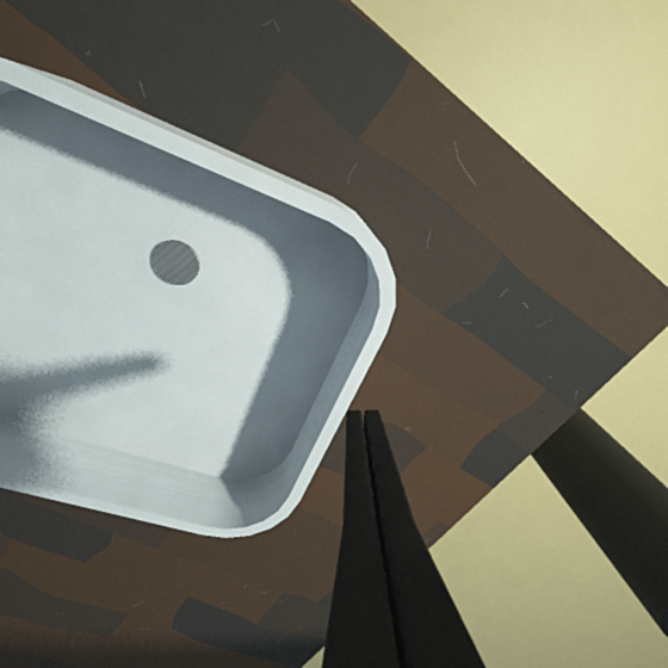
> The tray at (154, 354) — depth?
21.7 cm
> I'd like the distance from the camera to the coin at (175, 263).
19.5 cm
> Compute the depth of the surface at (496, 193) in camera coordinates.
19.5 cm
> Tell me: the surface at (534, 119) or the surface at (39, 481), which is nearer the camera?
The surface at (39, 481)
